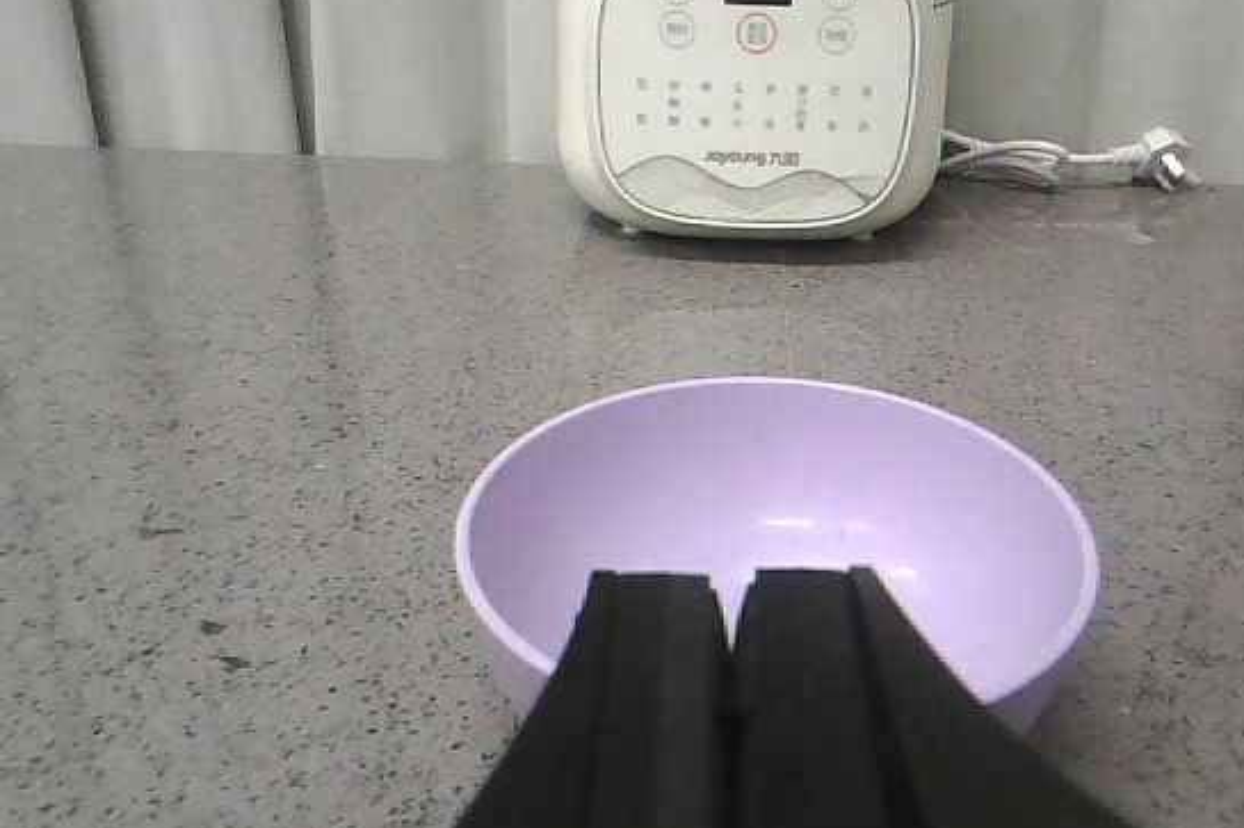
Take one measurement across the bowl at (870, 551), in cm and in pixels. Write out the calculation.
Physical span: about 13.0 cm
Endpoints: (457, 537), (1095, 560)
Apparent span = sqrt((1095 - 457)^2 + (560 - 537)^2) = 638 px
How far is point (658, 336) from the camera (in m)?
0.480
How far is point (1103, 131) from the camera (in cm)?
72.9
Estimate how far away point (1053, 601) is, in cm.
23.3
